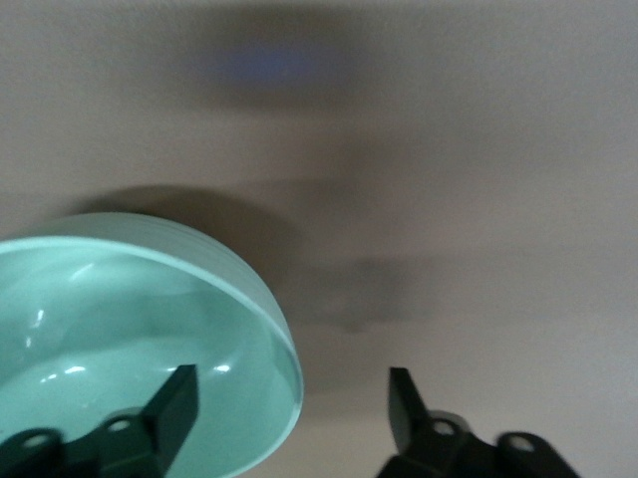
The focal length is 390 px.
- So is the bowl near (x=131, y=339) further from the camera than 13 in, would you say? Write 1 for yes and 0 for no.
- 0
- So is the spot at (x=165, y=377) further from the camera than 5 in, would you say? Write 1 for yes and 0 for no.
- 1
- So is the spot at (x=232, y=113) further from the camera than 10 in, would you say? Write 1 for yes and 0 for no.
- 0
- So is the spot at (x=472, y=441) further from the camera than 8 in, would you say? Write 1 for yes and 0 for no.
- 0
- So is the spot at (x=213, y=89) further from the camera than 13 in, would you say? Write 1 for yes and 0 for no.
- 0
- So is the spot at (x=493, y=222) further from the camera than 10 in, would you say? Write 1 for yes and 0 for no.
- 0
